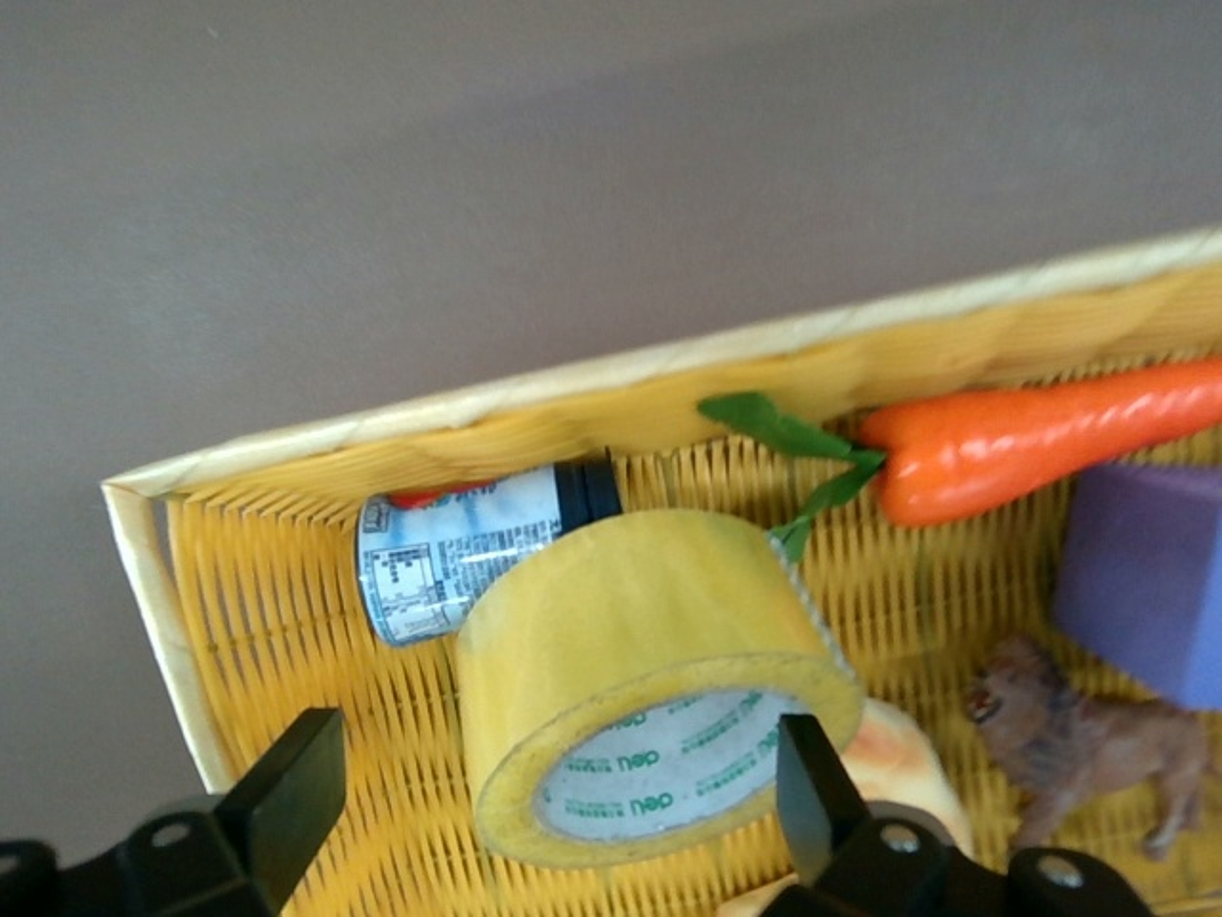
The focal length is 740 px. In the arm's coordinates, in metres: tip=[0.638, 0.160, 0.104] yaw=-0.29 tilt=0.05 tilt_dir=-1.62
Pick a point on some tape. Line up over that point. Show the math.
Tape: at (634, 660)
Spot straight below the gripper: (568, 712)
Error right in the image ~ 0.015 m
Error up in the image ~ 0.012 m
Image right, in the arm's axes = (cos(yaw), sin(yaw)) = (cos(-0.29), sin(-0.29)) = (0.958, -0.286)
Image up, in the arm's axes = (-sin(yaw), cos(yaw)) = (0.286, 0.958)
Move = error right * image right + error up * image up = 0.015 * (0.958, -0.286) + 0.012 * (0.286, 0.958) = (0.018, 0.007) m
Goal = tip + move = (0.638, 0.160) + (0.018, 0.007) = (0.656, 0.167) m
Distance to move = sqrt(0.018**2 + 0.007**2) = 0.019 m
Lined up before moving (within 0.02 m)? 0.019 < 0.02, so yes
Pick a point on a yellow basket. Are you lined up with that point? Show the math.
Yellow basket: at (252, 612)
Spot straight below the gripper: (568, 712)
Error right in the image ~ -0.094 m
Error up in the image ~ 0.010 m
Image right, in the arm's axes = (cos(yaw), sin(yaw)) = (cos(-0.29), sin(-0.29)) = (0.958, -0.286)
Image up, in the arm's axes = (-sin(yaw), cos(yaw)) = (0.286, 0.958)
Move = error right * image right + error up * image up = -0.094 * (0.958, -0.286) + 0.010 * (0.286, 0.958) = (-0.087, 0.036) m
Goal = tip + move = (0.638, 0.160) + (-0.087, 0.036) = (0.551, 0.196) m
Distance to move = sqrt((-0.087)**2 + 0.036**2) = 0.094 m
Lined up (within 0.02 m)? 0.094 >= 0.02, so no
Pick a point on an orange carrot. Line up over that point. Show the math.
Orange carrot: at (969, 449)
Spot straight below the gripper: (568, 712)
Error right in the image ~ 0.119 m
Error up in the image ~ 0.052 m
Image right, in the arm's axes = (cos(yaw), sin(yaw)) = (cos(-0.29), sin(-0.29)) = (0.958, -0.286)
Image up, in the arm's axes = (-sin(yaw), cos(yaw)) = (0.286, 0.958)
Move = error right * image right + error up * image up = 0.119 * (0.958, -0.286) + 0.052 * (0.286, 0.958) = (0.129, 0.016) m
Goal = tip + move = (0.638, 0.160) + (0.129, 0.016) = (0.767, 0.176) m
Distance to move = sqrt(0.129**2 + 0.016**2) = 0.130 m
Lined up before moving (within 0.02 m)? 0.130 >= 0.02, so no
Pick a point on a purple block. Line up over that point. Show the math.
Purple block: at (1138, 583)
Spot straight below the gripper: (568, 712)
Error right in the image ~ 0.177 m
Error up in the image ~ 0.008 m
Image right, in the arm's axes = (cos(yaw), sin(yaw)) = (cos(-0.29), sin(-0.29)) = (0.958, -0.286)
Image up, in the arm's axes = (-sin(yaw), cos(yaw)) = (0.286, 0.958)
Move = error right * image right + error up * image up = 0.177 * (0.958, -0.286) + 0.008 * (0.286, 0.958) = (0.172, -0.043) m
Goal = tip + move = (0.638, 0.160) + (0.172, -0.043) = (0.810, 0.117) m
Distance to move = sqrt(0.172**2 + (-0.043)**2) = 0.177 m
Lined up before moving (within 0.02 m)? 0.177 >= 0.02, so no
